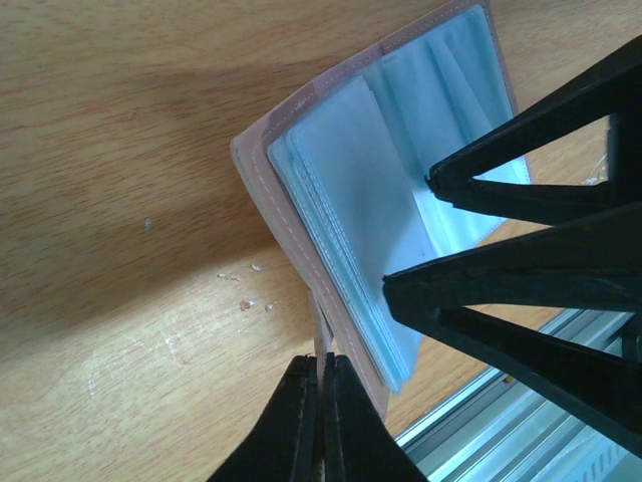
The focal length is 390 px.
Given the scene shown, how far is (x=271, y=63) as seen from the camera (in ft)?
0.443

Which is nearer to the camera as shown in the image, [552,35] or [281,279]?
[281,279]

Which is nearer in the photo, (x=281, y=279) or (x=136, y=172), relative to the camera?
(x=136, y=172)

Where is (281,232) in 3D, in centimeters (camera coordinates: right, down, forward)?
(-0.9, -0.1, 10.0)

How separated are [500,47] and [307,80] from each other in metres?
0.102

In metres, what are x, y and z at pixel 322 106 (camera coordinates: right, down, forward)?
(0.001, -0.038, 0.114)

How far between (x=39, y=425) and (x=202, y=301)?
0.060 meters

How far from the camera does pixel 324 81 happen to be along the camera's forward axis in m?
0.140

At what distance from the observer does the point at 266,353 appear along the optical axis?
0.502ft

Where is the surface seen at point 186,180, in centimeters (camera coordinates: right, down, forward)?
(-4.3, -1.9, 12.8)

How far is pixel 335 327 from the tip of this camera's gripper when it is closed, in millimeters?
17

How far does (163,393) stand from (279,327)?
0.047 m

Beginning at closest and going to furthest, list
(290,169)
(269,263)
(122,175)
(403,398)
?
1. (290,169)
2. (122,175)
3. (269,263)
4. (403,398)

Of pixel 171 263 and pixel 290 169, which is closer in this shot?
pixel 290 169

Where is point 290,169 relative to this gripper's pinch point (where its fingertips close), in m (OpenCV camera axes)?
(-0.007, -0.051, 0.003)

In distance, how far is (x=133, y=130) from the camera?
0.390 ft

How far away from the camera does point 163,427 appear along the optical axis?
139mm

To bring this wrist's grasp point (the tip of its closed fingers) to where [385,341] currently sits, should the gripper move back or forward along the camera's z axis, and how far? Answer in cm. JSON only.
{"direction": "forward", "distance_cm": 3.1}

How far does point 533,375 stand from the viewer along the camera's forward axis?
97 millimetres

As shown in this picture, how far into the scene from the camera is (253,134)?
0.314ft

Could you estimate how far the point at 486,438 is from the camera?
23.2 cm

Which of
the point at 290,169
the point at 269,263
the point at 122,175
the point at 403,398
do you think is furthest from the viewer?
the point at 403,398

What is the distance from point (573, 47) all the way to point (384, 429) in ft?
0.774

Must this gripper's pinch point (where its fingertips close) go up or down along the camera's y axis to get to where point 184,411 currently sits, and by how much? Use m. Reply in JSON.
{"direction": "down", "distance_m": 0.029}

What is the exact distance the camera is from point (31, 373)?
117 mm

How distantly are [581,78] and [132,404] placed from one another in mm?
179

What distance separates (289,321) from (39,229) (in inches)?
3.50
